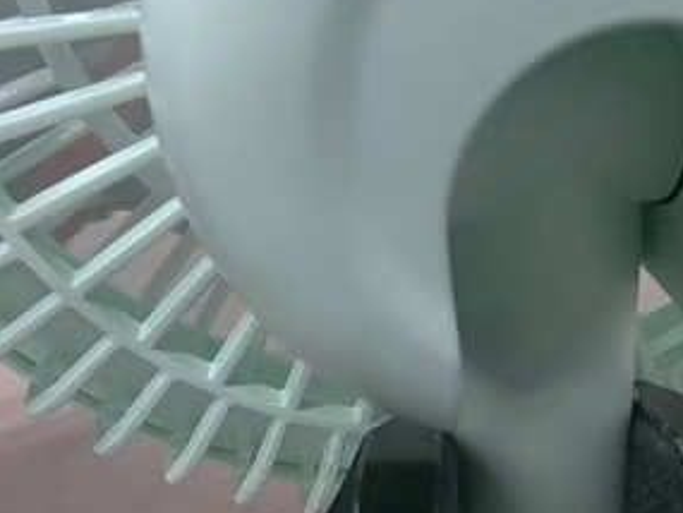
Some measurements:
What's nearer the camera in this picture, the surface at column 492, row 269 or the surface at column 123, row 252? Use a full sentence.
Answer: Weighing the surface at column 492, row 269 against the surface at column 123, row 252 for camera distance, the nearer is the surface at column 492, row 269.
how far away is the surface at column 70, row 121 from the camera in this shot
(Unit: millimeters) Use a full sentence.
Answer: The estimated depth of the surface at column 70, row 121 from the camera is 88 mm.
Depth to the surface at column 238, row 262, please. (Unit: millimeters) Use a full sentence.
Answer: Relative to the camera, the surface at column 238, row 262 sits at a depth of 62 mm.
How far away from the viewer does the surface at column 516, row 406 sit (millimeters)? Use a full sentence.
Answer: Measured from the camera, the surface at column 516, row 406 is 76 mm away.
